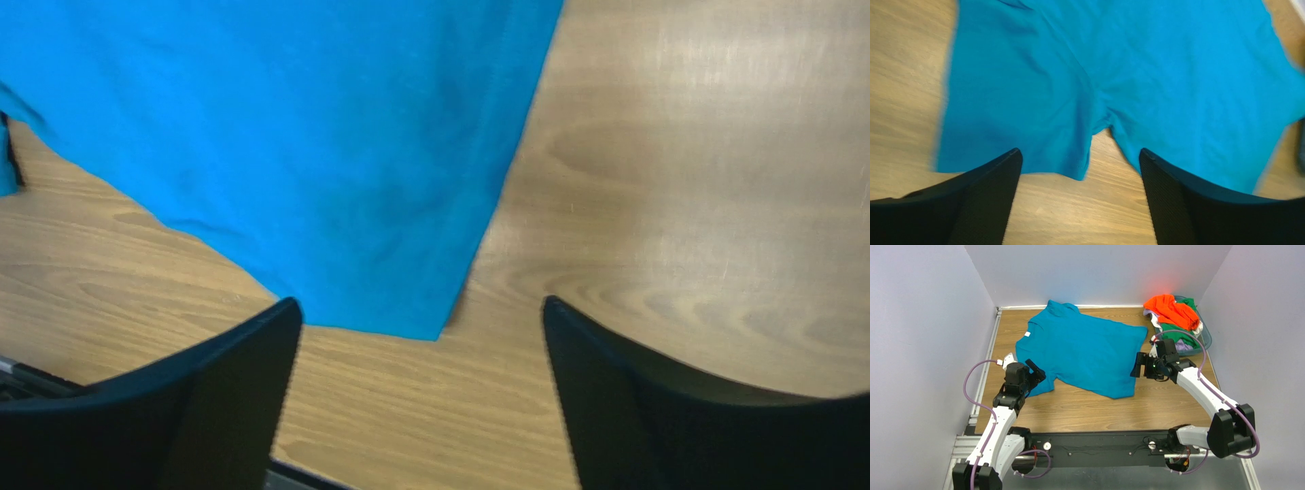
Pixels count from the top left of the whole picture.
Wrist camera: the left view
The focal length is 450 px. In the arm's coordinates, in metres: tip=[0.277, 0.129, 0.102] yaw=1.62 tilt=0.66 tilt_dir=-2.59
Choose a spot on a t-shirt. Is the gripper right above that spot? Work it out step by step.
T-shirt: at (306, 154)
Going straight down, the gripper lands at: (489, 238)
Error right in the picture ~ -0.106 m
Error up in the picture ~ 0.041 m
Picture right, in the arm's axes = (cos(yaw), sin(yaw)) = (cos(1.62), sin(1.62)) = (-0.049, 0.999)
Picture up, in the arm's axes = (-sin(yaw), cos(yaw)) = (-0.999, -0.049)
Move = error right * picture right + error up * picture up = -0.106 * (-0.049, 0.999) + 0.041 * (-0.999, -0.049) = (-0.036, -0.108) m
New position = tip + move = (0.277, 0.129) + (-0.036, -0.108) = (0.241, 0.021) m
Length of the move = sqrt((-0.036)**2 + (-0.108)**2) = 0.114 m
Lined up (within 0.02 m)? 0.114 >= 0.02, so no
